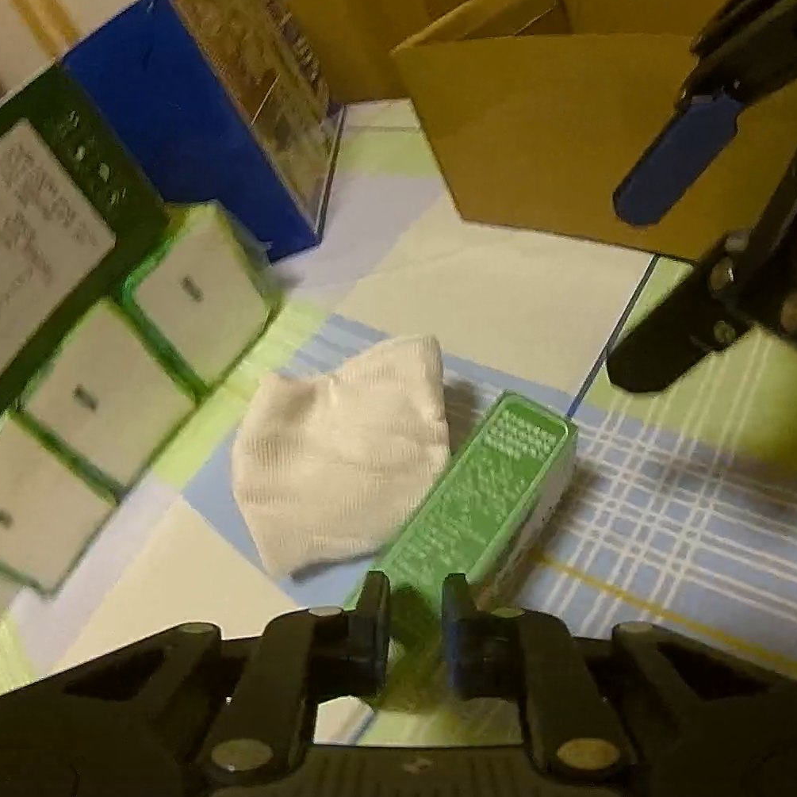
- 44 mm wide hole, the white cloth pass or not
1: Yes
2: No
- 2
